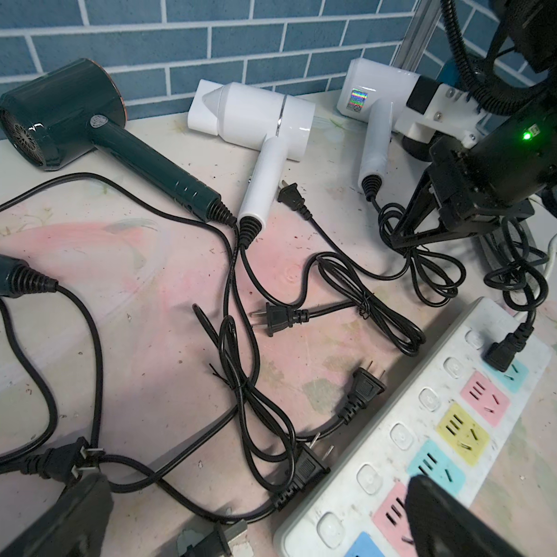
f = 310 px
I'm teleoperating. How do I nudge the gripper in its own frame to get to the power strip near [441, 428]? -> Right: 5.5 inches; down: 4.0 inches; forward: 4.3 inches
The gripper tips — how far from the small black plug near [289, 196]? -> About 12.8 inches
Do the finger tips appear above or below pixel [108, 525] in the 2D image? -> Above
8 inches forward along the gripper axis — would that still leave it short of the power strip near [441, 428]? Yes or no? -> No
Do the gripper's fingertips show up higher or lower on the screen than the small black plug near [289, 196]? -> Lower
